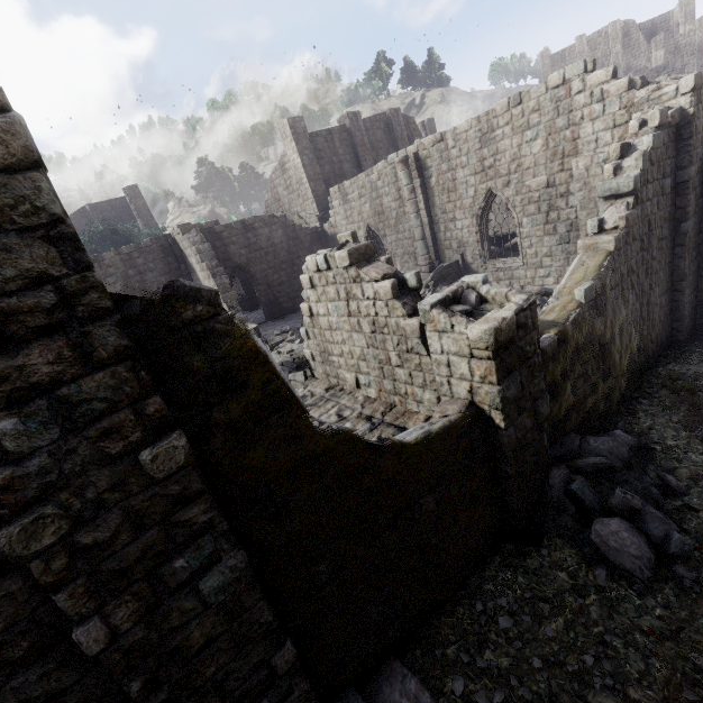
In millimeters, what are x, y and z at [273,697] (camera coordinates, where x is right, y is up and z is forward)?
(-877, -3898, 4047)

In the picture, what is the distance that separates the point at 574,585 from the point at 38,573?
709 cm

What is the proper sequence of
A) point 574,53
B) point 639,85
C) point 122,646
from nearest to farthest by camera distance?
point 122,646, point 639,85, point 574,53

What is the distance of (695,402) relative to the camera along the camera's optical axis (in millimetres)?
8968

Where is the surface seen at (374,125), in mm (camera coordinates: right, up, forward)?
(1784, 17459, 27711)

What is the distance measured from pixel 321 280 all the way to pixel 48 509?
736cm

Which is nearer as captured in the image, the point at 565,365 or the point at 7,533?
the point at 7,533

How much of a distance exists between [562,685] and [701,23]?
82.1 meters

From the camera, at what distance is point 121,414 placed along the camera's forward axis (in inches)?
116

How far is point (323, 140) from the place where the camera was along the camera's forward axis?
83.3 ft

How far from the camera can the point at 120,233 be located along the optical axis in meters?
30.3

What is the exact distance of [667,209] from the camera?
396 inches

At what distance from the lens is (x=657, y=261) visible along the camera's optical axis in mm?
10187

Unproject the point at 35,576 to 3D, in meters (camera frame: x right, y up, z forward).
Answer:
(-2.41, -1.71, 2.76)

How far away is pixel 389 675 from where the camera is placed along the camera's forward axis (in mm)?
5301

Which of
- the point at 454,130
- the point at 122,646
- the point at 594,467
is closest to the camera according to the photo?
the point at 122,646

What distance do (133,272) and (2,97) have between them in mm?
20044

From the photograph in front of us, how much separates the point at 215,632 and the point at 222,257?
21590 mm

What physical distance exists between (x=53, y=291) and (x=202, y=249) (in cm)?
1641

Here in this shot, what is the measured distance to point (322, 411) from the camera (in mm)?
9997

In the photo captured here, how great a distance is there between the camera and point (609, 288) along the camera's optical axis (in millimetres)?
8607

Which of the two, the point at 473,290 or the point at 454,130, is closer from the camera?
the point at 473,290
